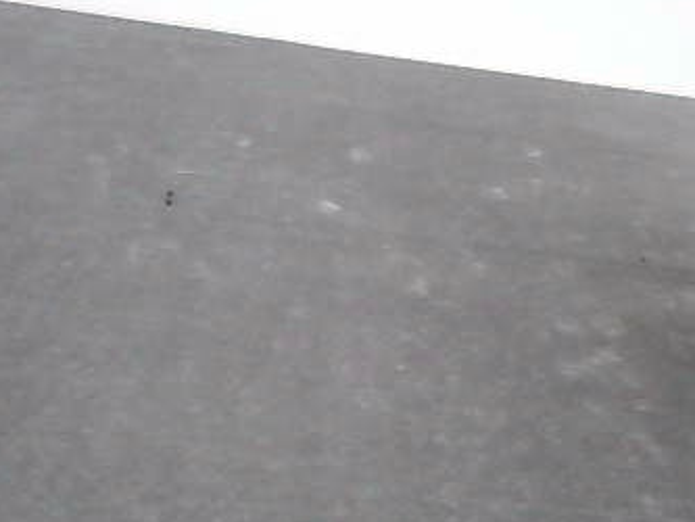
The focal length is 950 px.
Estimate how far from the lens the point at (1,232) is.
About 0.413 m.
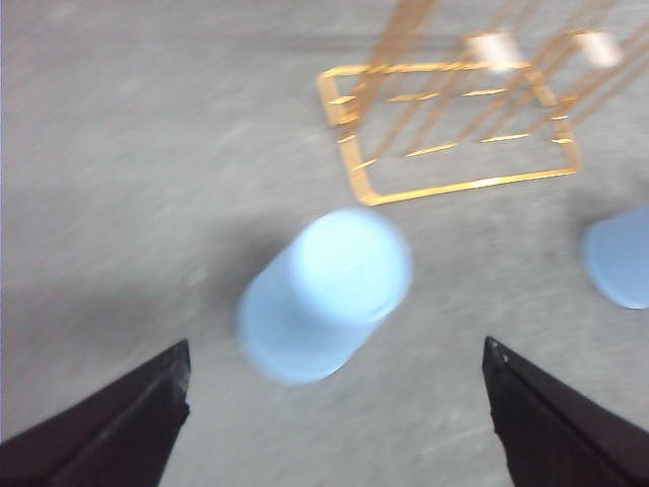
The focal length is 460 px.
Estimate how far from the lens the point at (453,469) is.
About 0.309 m.
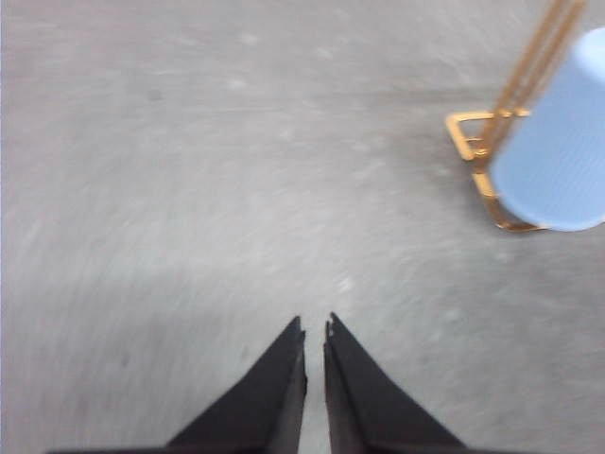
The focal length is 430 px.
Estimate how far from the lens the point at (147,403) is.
About 0.260 m.
